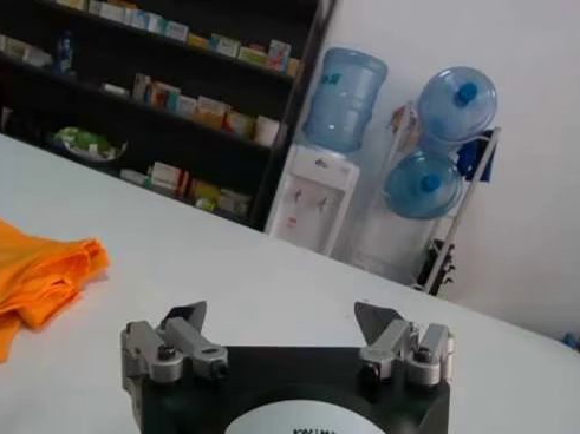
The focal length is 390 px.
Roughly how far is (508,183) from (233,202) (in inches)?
51.34

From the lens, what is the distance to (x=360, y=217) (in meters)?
1.99

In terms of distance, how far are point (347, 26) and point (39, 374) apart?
6.062 feet

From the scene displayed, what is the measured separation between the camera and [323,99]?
1609 mm

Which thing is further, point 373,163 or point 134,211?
point 373,163

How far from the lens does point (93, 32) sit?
195.4cm

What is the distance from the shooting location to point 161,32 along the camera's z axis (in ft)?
5.75

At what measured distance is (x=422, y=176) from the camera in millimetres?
1506

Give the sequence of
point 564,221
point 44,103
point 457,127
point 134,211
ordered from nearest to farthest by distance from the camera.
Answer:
point 134,211 → point 457,127 → point 564,221 → point 44,103

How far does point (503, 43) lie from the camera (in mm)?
1704

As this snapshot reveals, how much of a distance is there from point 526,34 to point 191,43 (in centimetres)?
145.6

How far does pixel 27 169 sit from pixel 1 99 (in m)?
1.53

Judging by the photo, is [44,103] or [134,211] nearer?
[134,211]

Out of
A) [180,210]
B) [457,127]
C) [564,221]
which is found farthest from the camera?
[564,221]

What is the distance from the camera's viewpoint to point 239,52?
1751mm

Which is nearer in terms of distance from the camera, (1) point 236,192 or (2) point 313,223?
(2) point 313,223

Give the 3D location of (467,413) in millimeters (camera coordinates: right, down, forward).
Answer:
(172, 192, 388)

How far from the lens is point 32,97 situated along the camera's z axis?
6.833 ft

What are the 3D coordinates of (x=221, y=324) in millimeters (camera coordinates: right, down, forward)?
(-70, 110, 390)

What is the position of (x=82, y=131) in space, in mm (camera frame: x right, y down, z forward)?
(-1059, -436, 1893)

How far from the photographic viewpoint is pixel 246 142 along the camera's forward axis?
1731mm

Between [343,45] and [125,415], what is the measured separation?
1.82m

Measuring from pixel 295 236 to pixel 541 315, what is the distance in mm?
1332
